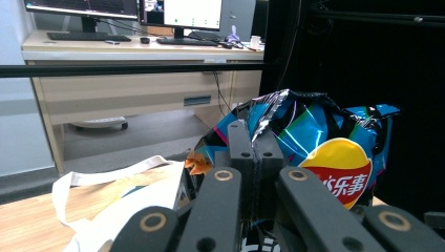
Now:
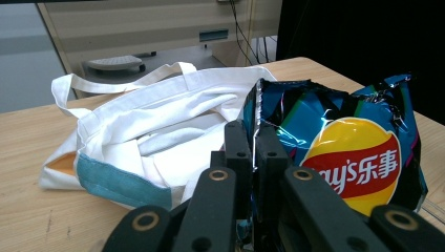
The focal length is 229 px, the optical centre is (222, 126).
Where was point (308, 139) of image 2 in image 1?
moved
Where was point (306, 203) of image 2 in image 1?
on the gripper
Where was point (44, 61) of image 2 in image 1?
[26, 123]
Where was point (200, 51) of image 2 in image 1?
[183, 113]
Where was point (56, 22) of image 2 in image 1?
[45, 87]
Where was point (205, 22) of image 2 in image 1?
[190, 89]
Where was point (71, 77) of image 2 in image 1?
[70, 177]
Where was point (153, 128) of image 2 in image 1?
hidden
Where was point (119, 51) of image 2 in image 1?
[104, 114]
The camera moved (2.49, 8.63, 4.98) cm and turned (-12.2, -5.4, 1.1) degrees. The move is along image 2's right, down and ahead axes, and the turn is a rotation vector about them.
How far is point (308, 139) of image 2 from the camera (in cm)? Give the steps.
Same point in image 1: it moved, so can't triangulate
Depth by eye ≈ 11.8 cm
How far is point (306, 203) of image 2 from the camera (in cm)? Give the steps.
Same point in image 1: it moves with the camera, so can't triangulate
Depth by eye ≈ 6.0 cm
